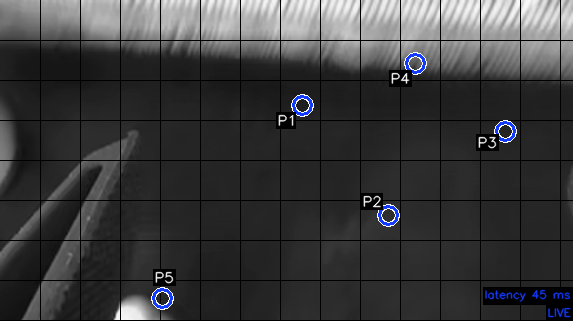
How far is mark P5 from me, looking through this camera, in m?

0.276

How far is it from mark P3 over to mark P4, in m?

0.051

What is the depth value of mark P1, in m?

0.278

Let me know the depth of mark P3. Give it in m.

0.264

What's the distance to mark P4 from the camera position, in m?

0.272

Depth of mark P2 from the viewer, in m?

0.266

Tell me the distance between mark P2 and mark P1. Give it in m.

0.064

